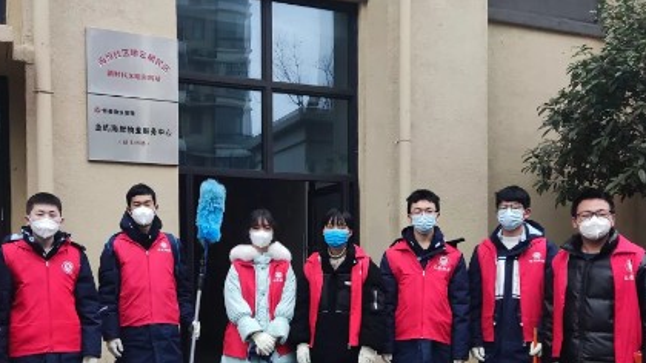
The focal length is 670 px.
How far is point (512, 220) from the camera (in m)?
3.90
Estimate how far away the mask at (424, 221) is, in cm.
396.0
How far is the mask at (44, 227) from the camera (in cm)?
358.0
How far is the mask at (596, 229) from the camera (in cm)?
322.6
